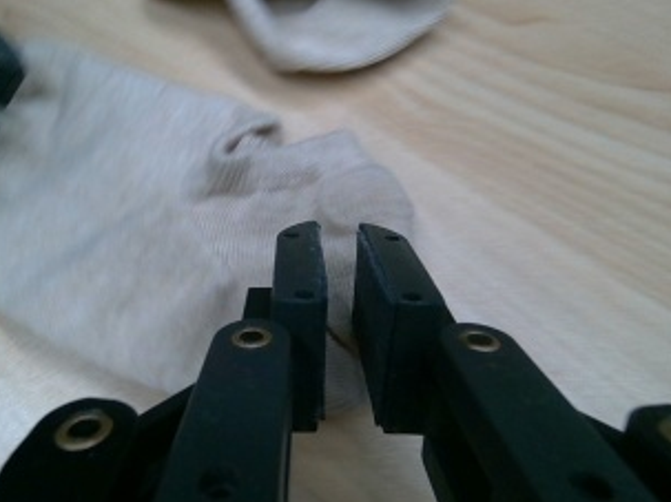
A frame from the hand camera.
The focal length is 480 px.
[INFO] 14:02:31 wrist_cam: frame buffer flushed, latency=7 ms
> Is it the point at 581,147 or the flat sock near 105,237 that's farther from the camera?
The point at 581,147.
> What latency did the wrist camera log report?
The log reported a latency of 7 ms.
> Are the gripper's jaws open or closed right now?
Slightly open
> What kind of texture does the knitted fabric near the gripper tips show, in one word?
Ribbed
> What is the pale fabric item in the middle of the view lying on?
A light wooden surface
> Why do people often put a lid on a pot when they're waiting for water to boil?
A lid traps heat and steam, so the water boils faster.
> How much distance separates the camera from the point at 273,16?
Approximately 6.0in.
